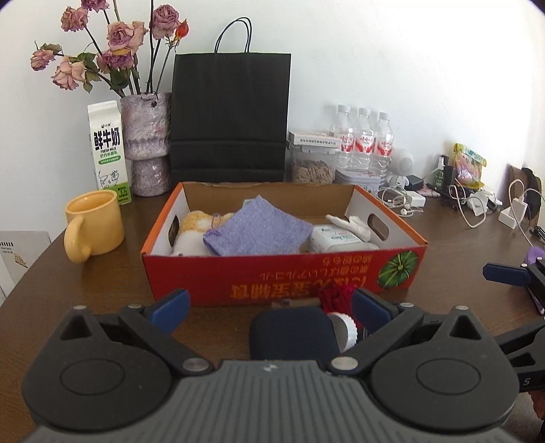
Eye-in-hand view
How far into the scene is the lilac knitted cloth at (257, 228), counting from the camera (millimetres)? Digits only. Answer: 337
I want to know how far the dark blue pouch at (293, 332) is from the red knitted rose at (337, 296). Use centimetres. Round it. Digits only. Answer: 7
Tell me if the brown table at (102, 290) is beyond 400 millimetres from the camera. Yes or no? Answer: No
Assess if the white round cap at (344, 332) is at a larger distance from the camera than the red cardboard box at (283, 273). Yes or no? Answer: No
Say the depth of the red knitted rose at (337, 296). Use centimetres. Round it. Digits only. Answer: 25
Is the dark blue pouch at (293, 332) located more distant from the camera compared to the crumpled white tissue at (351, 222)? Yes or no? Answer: No
